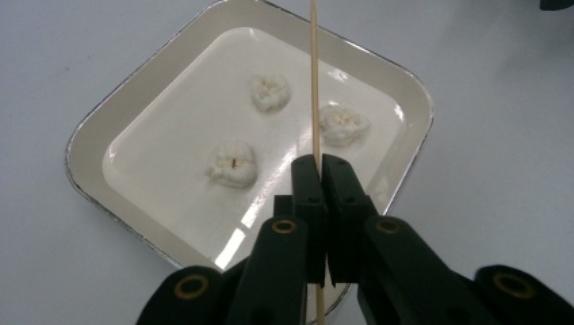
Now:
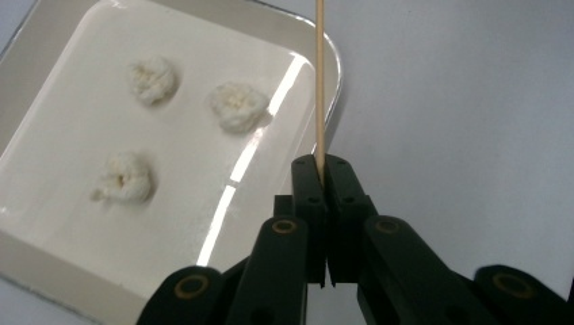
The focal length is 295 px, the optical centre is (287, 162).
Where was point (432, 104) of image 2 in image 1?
[500, 156]
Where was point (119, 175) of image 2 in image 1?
[234, 158]
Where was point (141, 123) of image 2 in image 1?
[253, 123]
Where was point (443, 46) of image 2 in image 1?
[508, 113]
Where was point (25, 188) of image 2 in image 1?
[140, 156]
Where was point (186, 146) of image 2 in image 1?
[289, 149]
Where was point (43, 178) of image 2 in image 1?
[159, 150]
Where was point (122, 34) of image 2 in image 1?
[248, 54]
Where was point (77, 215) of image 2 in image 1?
[182, 188]
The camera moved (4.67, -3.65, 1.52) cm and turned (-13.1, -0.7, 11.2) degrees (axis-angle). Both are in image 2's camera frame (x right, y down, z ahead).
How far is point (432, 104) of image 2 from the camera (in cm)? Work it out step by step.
Same point in image 1: (500, 156)
Lens distortion: small
Corrected for the turn = (500, 156) rotated by (13.1, 0.7, -11.2) degrees = (504, 42)
Shift in x = 504 - 432 = 72 px
Pixels from centre = 504 - 287 = 217 px
Depth = (focal length × move right - pixels from centre × move ahead) / shift = (295 × 4.67 - 217 × 1.52) / 72 = (1377.65 - 329.84) / 72 = 1047.81 / 72 = 14.6 cm
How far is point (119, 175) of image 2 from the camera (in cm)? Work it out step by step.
Same point in image 1: (234, 158)
Lens distortion: small
Corrected for the turn = (234, 158) rotated by (13.1, 0.7, -11.2) degrees = (230, 100)
Shift in x = 230 - 119 = 111 px
Pixels from centre = 230 - 287 = -57 px
Depth = (focal length × move right - pixels from centre × move ahead) / shift = (295 × 4.67 - (-57) × 1.52) / 111 = (1377.65 - (-86.64)) / 111 = 1464.29 / 111 = 13.2 cm
